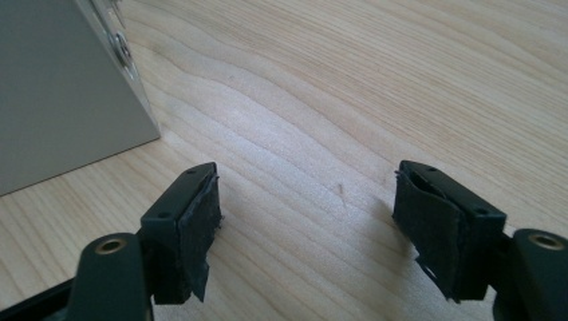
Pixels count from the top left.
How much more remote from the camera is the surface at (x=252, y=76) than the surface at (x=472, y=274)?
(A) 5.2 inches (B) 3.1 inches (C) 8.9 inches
(B)
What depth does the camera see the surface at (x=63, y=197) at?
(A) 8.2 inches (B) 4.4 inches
(B)
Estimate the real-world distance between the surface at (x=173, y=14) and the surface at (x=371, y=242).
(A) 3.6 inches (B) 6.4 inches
(B)
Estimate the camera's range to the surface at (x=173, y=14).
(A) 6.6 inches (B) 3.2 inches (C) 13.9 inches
(A)
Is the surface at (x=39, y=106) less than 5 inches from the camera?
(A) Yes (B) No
(A)
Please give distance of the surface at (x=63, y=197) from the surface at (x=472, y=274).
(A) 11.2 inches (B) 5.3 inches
(B)
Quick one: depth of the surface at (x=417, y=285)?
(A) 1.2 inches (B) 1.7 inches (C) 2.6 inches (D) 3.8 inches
(D)
